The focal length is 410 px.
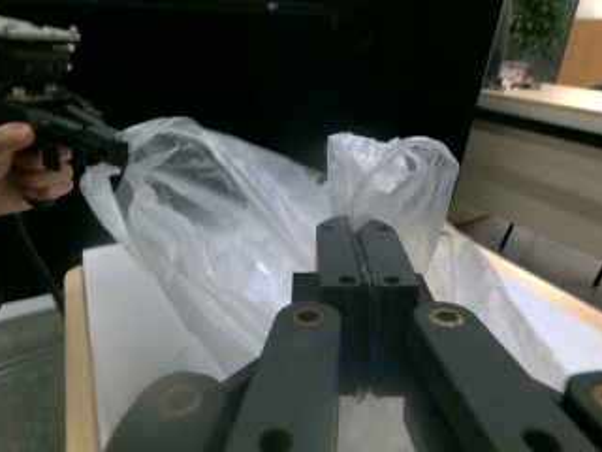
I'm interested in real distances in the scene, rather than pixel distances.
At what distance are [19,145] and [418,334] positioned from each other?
16.41 inches

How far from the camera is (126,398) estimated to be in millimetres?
374

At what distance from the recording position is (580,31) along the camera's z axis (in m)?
3.44

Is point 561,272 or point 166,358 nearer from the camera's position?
point 166,358

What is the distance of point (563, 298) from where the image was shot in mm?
519

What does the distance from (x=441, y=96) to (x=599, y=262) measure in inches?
45.54

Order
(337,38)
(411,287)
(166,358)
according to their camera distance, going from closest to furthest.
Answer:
(411,287)
(166,358)
(337,38)

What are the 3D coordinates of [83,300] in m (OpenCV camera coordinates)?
(-0.269, 0.092, 0.515)

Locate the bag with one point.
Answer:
(207, 226)

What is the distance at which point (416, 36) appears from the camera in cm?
149.1

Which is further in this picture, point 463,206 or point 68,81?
point 463,206

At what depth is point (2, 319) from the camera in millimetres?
1489

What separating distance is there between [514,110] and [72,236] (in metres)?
1.49

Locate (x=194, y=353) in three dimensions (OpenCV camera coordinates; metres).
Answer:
(-0.109, 0.130, 0.424)

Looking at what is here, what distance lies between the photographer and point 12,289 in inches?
54.34

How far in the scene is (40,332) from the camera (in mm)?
1435

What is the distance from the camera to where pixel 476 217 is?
7.067 feet

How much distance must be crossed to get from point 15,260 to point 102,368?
119.2cm
